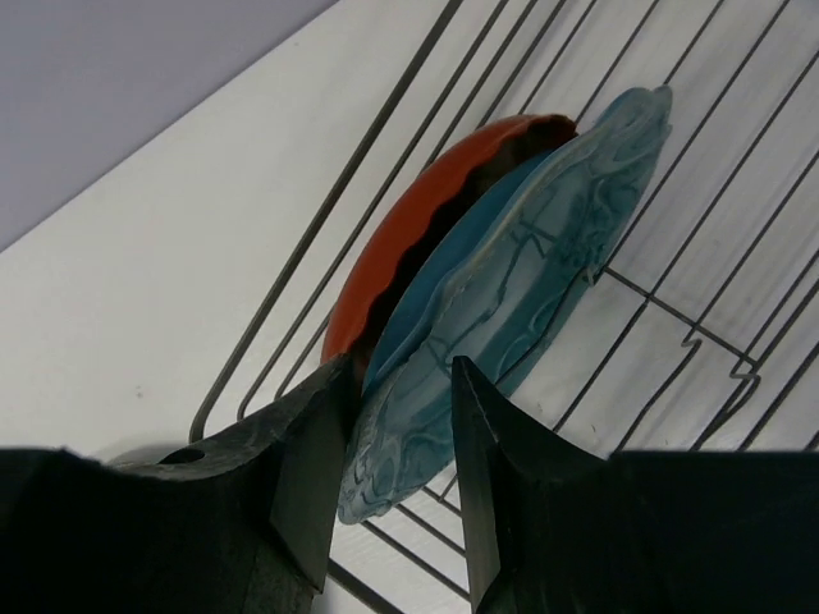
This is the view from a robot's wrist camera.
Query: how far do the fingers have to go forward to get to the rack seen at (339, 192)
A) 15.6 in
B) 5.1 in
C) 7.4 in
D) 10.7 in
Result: C)
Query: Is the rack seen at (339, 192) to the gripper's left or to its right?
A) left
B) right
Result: A)
